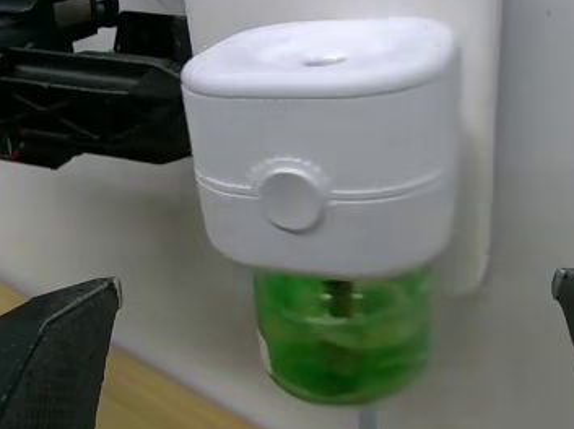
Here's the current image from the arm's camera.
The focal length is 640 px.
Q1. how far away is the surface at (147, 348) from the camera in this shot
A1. 16.0 inches.

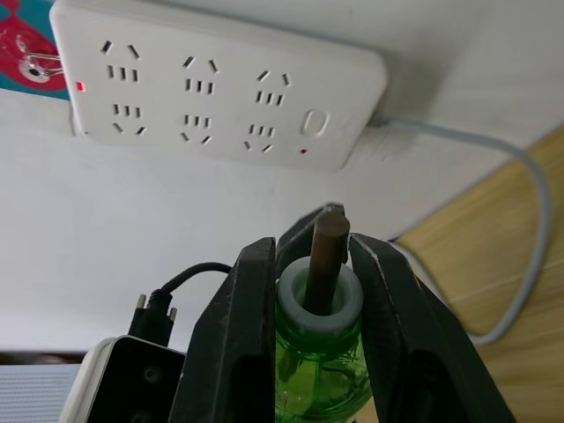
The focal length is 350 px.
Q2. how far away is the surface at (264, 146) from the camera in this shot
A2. 9.5 inches.

